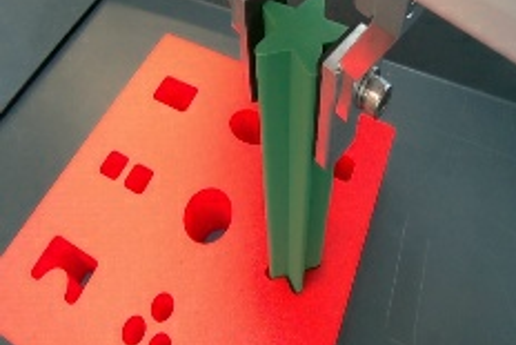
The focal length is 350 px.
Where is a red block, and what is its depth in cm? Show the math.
Pixel: (136, 283)
Edges: (46, 198), (339, 323)
Apparent size = √((339 - 46)² + (323 - 198)²) = 319 px
Physical size ≈ 22.5 cm
Depth = focal length × physical size / apparent size = 350 × 22.5 / 319 = 24.7 cm
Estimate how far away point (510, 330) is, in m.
0.260
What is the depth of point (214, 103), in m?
0.298
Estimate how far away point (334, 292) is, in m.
0.226
